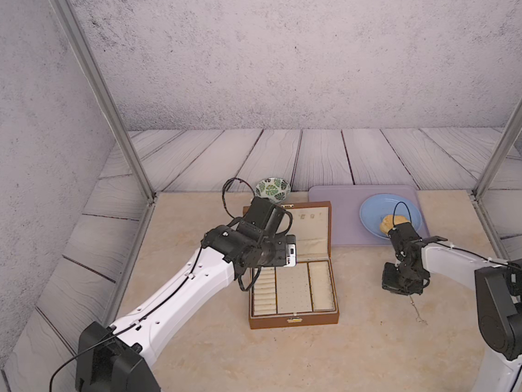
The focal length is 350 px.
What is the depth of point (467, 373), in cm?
84.2
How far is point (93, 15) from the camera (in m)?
0.836
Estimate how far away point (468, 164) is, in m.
1.183
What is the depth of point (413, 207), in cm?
115.5
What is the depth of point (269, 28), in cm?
86.4
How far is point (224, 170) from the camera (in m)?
1.207
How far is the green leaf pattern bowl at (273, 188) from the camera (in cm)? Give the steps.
Real span ≈ 11.7 cm
Edge pixels: (257, 181), (289, 194)
Apparent span = √((289 − 257)² + (194 − 181)²) = 35 px
Distance from the camera = focal length × real span / apparent span = 350 × 11.7 / 35 = 117.0 cm
